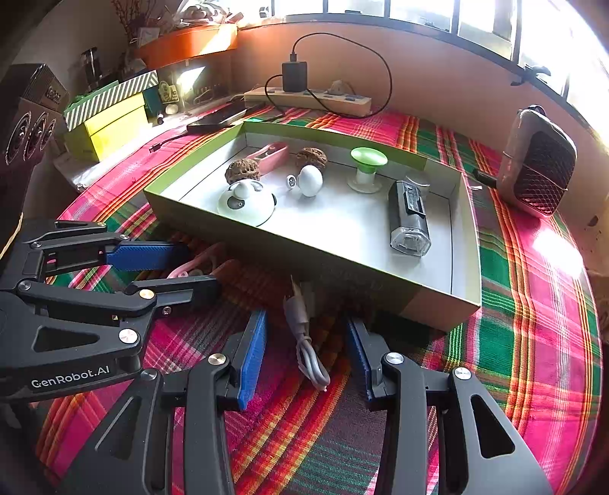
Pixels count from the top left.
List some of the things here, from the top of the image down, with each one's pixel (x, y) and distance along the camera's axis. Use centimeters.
black power adapter: [294, 72]; 35.2 cm
white power strip: [353, 105]; 33.9 cm
green suction cup toy: [368, 160]; 18.0 cm
white dome-shaped object: [310, 179]; 17.8 cm
white dome-shaped object: [247, 201]; 16.3 cm
green white shallow box: [338, 238]; 16.6 cm
white cable: [295, 313]; 11.6 cm

